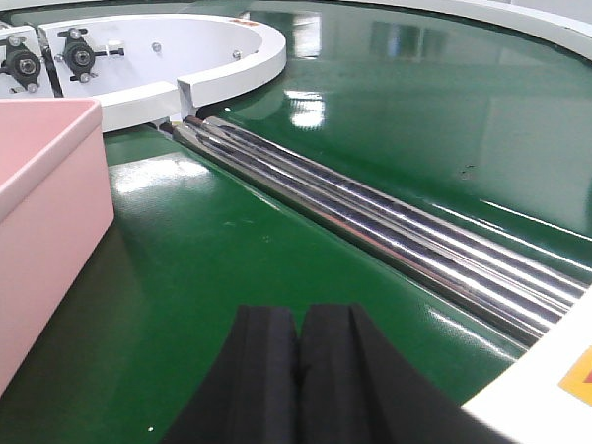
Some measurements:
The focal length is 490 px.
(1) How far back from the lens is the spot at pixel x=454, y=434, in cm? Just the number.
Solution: 6.8
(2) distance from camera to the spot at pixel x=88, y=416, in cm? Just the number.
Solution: 25.8
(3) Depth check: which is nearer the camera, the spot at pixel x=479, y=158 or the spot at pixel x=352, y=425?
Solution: spot at pixel x=352, y=425
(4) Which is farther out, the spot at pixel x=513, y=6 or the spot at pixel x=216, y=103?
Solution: spot at pixel x=513, y=6
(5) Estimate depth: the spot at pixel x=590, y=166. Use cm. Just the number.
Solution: 48.2
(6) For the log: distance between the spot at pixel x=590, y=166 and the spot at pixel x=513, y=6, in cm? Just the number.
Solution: 73.0
